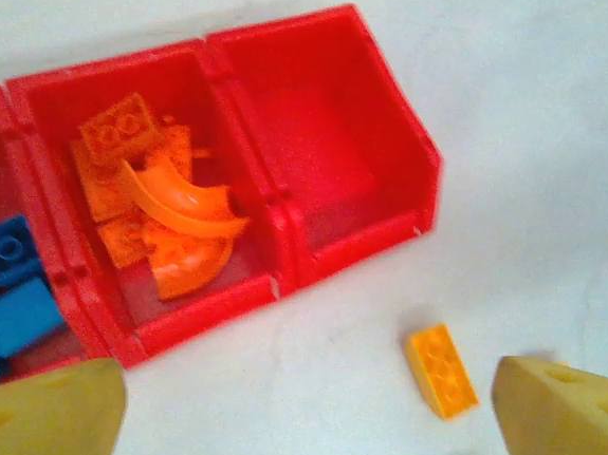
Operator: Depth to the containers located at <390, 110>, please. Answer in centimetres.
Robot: 30.7 centimetres
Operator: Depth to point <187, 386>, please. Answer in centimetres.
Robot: 28.4 centimetres
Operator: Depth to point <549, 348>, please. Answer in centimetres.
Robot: 35.5 centimetres
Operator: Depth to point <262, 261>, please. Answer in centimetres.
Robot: 30.2 centimetres
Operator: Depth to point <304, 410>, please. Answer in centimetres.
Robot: 29.7 centimetres
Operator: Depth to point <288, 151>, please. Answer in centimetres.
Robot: 34.6 centimetres
